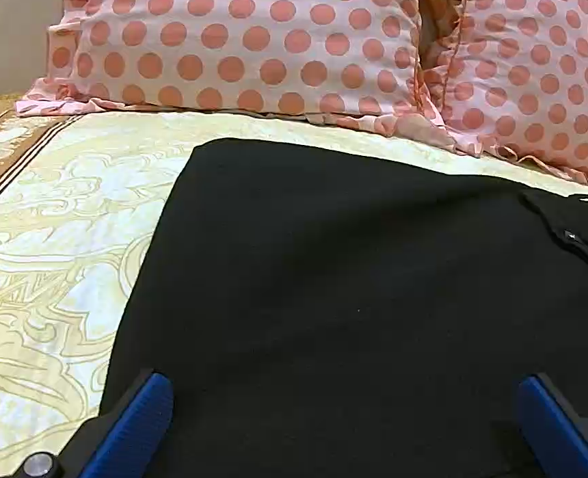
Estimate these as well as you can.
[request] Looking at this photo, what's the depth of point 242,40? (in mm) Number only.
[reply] 431
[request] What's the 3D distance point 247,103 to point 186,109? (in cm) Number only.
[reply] 7.3
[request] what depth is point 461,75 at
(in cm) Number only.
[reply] 51.7
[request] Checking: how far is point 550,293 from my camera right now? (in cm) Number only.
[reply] 18.1
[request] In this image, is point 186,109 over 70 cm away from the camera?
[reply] no
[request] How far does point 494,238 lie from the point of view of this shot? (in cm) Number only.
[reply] 21.6
